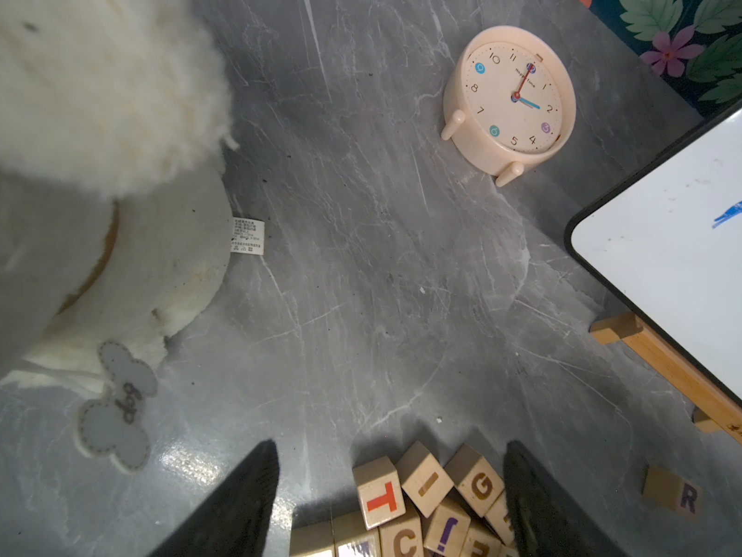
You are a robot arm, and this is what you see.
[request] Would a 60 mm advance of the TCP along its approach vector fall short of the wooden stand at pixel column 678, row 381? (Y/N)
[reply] Y.
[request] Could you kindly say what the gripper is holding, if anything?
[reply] The gripper does not appear to be holding anything; its fingers are open, with wooden letter blocks visible between them.
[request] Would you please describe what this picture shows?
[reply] The picture shows a grey marbled floor with a fluffy cream plush toy, a round pale pink clock, a whiteboard on a wooden support and a group of wooden letter blocks near the dark gripper fingers.
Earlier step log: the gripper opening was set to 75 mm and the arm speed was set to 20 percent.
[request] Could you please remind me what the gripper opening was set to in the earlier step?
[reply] The gripper opening was set to 75 mm.
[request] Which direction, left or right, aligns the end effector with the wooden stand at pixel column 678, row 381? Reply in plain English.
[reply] Right!
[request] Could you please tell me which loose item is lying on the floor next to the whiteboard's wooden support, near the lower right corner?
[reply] A wooden block with the letter R on it is lying next to the whiteboard's wooden support.
